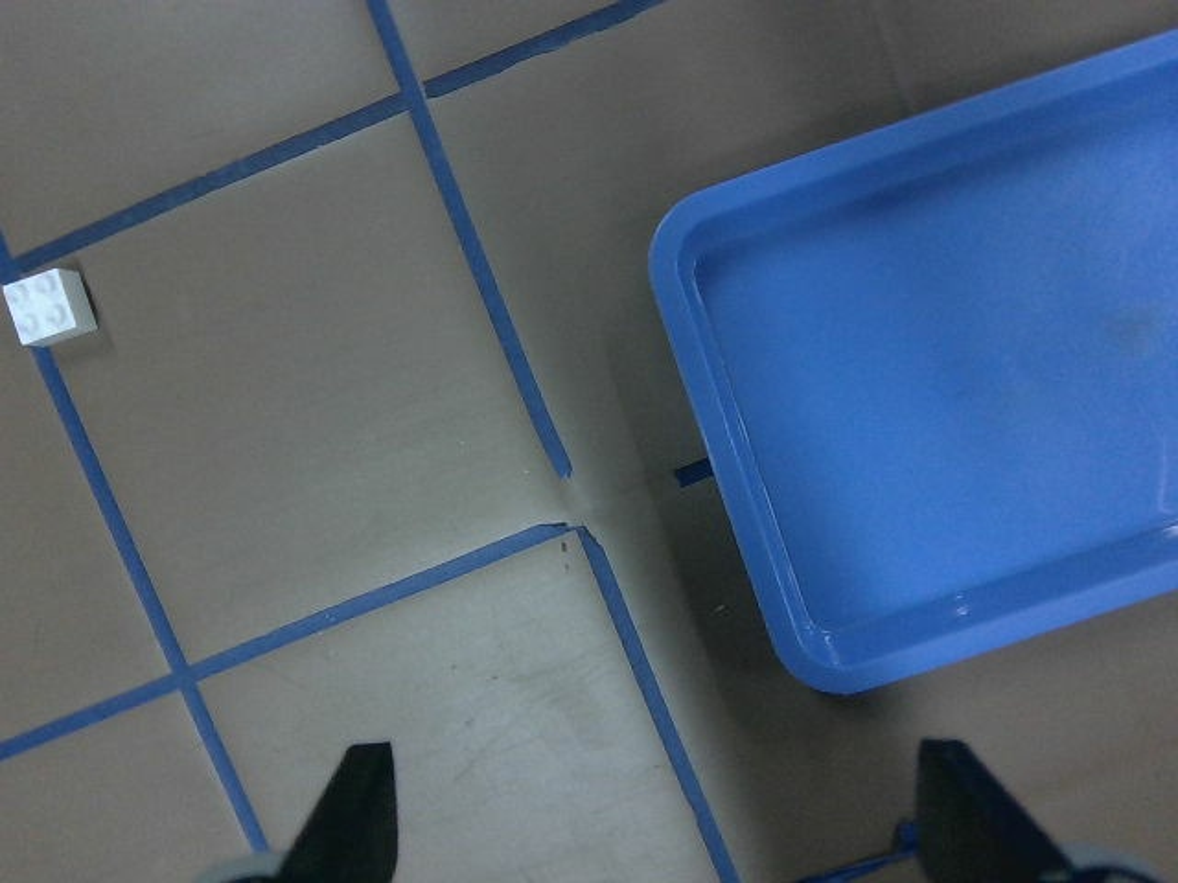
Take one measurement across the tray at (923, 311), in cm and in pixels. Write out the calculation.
Real size ~ 25.1 cm
Edges: (902, 123), (1069, 622)
Size in pixels = sqrt((1069 - 902)**2 + (622 - 123)**2) = 526 px
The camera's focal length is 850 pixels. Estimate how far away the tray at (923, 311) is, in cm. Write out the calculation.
Distance from the camera = focal length * real size / size in pixels = 850 * 25.1 / 526 = 40.6 cm
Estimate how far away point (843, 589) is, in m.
0.454
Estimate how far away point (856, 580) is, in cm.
45.5
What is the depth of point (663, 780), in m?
0.471
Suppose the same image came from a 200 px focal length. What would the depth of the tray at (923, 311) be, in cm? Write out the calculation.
Distance from the camera = focal length * real size / size in pixels = 200 * 25.1 / 526 = 9.5 cm
